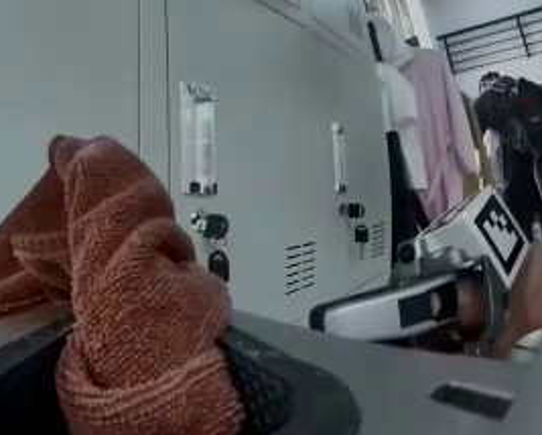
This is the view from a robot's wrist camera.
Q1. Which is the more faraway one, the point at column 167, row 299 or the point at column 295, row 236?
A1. point at column 295, row 236

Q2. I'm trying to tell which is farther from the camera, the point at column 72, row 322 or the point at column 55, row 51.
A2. point at column 55, row 51

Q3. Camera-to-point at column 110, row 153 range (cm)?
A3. 8.7

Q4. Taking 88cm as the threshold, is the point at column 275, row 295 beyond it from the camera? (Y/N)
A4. N

